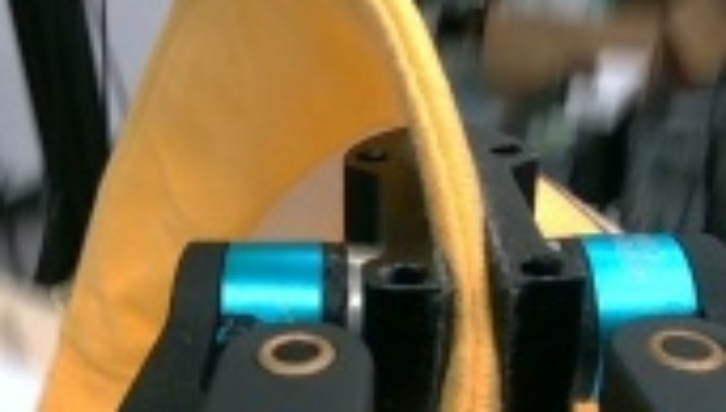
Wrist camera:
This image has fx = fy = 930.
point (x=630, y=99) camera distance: 164 centimetres
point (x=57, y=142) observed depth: 131 centimetres
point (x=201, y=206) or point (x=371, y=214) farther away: Point (x=201, y=206)
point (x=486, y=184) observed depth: 10 centimetres
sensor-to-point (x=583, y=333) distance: 9 centimetres
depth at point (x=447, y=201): 9 centimetres
